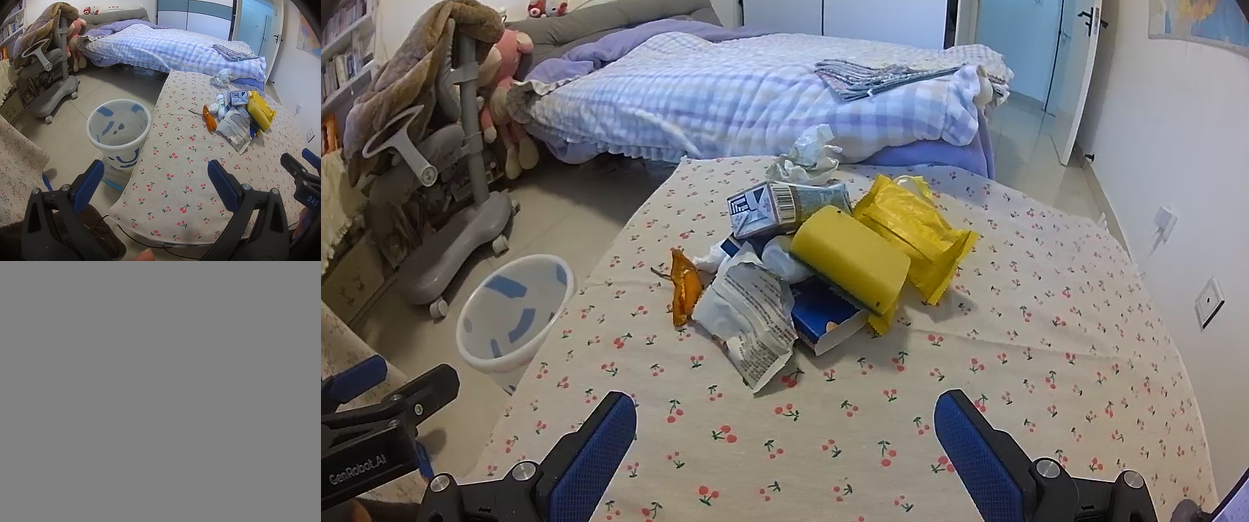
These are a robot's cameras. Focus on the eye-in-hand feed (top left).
Work out how much farther point [154, 83] lies from the camera than point [187, 64] does. I need it in m. No need to be exact.
=> The gap is 0.48 meters.
Taking 0.15 meters as the threshold, is point [162, 132] beyond it from the camera? Return a boolean.
=> true
quick q: point [106, 152] farther from cam than point [219, 38]? Return a boolean.
=> false
Next, the distance between point [154, 83] and point [59, 102]. I need it in m. No need to be exact.
=> 0.92 meters or so.
Could you estimate how far point [59, 102] is from the camera? I need it in m. No need to be exact.
=> That's 0.88 meters.
Can you measure point [106, 152] to point [219, 38]? I need it in m. No need to be exact.
=> They're about 1.86 meters apart.
Checking: how far is point [60, 57] from my camera right now? I need it in m. No need to be exact.
=> Estimated at 0.74 meters.
distance from point [60, 57] to point [187, 64]? I need it in m. No need to be exact.
=> It comes to 1.10 meters.
